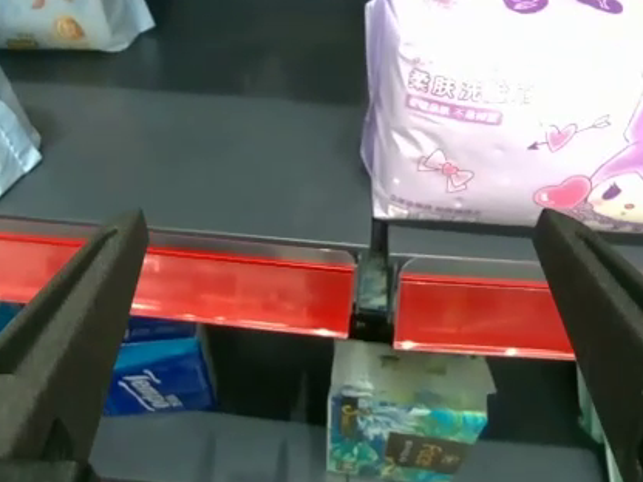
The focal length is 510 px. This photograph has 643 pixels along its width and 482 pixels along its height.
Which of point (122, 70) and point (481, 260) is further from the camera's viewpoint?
point (122, 70)

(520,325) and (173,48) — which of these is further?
(173,48)

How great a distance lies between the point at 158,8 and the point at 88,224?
0.872 feet

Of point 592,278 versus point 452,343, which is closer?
point 592,278

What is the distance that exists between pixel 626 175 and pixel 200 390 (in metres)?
0.509

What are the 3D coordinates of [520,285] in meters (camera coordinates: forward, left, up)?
(0.246, -0.094, -0.021)

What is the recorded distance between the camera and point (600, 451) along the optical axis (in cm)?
59.3

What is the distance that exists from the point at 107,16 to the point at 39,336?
351 millimetres

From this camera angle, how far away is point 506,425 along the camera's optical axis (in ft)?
2.020

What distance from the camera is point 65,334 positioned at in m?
0.084

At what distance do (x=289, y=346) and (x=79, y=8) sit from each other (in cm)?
47.3

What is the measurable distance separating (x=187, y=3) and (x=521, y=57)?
1.121 feet

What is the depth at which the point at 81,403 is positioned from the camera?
86 mm

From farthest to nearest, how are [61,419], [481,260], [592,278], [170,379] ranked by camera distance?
1. [170,379]
2. [481,260]
3. [592,278]
4. [61,419]

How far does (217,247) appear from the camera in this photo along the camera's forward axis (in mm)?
252

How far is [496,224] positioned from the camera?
0.854 feet

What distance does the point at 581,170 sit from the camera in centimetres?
21.8

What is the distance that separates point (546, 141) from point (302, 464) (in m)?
0.492

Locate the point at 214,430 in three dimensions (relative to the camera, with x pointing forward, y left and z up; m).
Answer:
(0.608, 0.133, -0.232)

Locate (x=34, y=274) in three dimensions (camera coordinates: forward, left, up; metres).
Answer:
(0.259, 0.153, -0.018)

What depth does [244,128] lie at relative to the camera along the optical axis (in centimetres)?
31.8

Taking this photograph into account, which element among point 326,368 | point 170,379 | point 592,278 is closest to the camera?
point 592,278

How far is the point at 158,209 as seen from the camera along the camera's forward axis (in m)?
0.266
